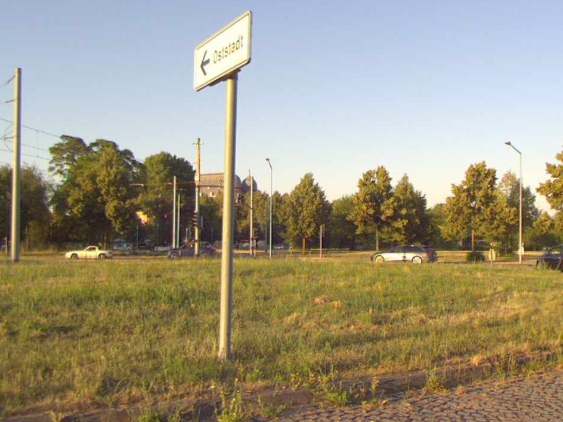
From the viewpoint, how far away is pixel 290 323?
7.73m

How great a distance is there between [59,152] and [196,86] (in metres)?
71.5

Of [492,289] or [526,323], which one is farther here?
[492,289]

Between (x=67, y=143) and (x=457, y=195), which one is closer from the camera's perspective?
(x=457, y=195)

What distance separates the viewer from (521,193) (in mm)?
60638

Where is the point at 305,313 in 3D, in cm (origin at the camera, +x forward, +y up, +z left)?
(821, -138, -34)

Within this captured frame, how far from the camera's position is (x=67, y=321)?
7317mm

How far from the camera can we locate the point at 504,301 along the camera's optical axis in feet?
33.1

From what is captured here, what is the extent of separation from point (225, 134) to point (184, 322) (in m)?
2.75

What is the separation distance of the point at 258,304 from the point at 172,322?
219 centimetres

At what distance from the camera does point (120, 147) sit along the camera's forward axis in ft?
245

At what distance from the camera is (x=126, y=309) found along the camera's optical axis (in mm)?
8253

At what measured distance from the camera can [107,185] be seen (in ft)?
218

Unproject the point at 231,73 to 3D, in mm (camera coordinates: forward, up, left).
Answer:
(5793, 1294, 487)

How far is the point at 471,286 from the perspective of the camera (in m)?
12.4

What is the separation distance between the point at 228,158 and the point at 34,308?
13.6 feet

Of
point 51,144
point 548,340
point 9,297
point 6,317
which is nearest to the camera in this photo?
point 548,340

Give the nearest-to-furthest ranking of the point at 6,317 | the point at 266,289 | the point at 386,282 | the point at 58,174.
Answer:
the point at 6,317 < the point at 266,289 < the point at 386,282 < the point at 58,174

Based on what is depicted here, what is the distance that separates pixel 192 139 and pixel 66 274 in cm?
3080

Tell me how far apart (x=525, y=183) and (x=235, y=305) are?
58.9 m

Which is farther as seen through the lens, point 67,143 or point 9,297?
point 67,143

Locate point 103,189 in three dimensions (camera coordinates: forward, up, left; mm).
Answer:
(63703, 2234, 19146)

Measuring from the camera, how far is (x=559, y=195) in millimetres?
50741
